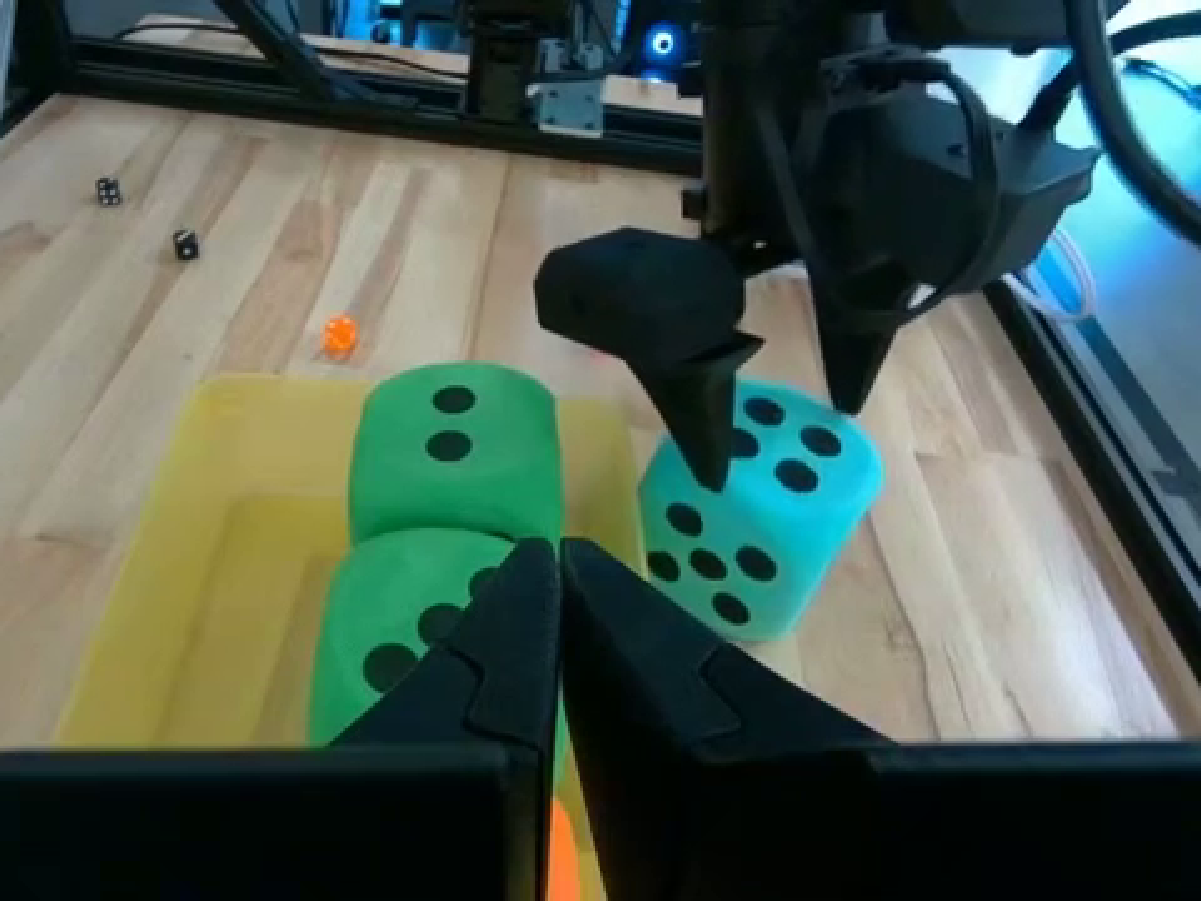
Q1. If the teal die at pixel (x=746, y=539) were moved halfway toward the green die at pixel (x=459, y=441), would it then be right of the green die at pixel (x=459, y=441) in the camera's view?
A1. yes

Q2. If the teal die at pixel (x=746, y=539) tows the green die at pixel (x=459, y=441) behind it, which way is the pair heading in the image, right or left?
A2. right

